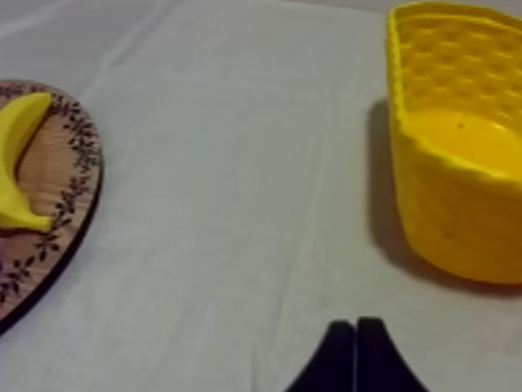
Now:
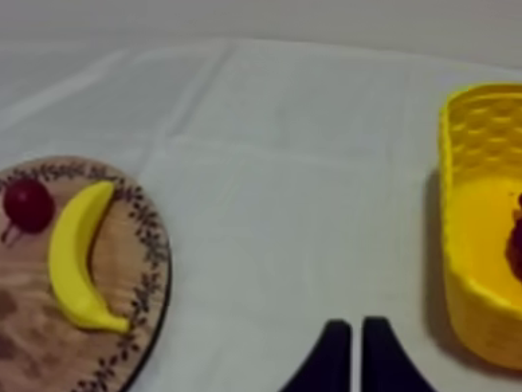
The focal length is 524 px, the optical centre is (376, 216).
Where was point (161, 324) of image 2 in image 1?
[87, 225]
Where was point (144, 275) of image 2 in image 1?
[72, 179]
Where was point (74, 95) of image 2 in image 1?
[19, 34]
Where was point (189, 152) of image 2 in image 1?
[131, 79]
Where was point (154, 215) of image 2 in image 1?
[90, 126]
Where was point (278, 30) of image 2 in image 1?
out of view
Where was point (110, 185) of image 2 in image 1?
[47, 97]
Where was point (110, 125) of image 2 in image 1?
[53, 57]
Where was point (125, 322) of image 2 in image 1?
[47, 221]
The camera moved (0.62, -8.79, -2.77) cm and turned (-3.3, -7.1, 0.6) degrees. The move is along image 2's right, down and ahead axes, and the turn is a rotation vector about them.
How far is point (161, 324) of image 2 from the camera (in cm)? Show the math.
In image 1: (87, 225)
Lens distortion: too large to triangulate
Estimated depth ≈ 35.6 cm
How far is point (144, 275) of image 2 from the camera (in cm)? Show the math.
In image 1: (72, 179)
Lens distortion: too large to triangulate
Estimated depth ≈ 37.2 cm
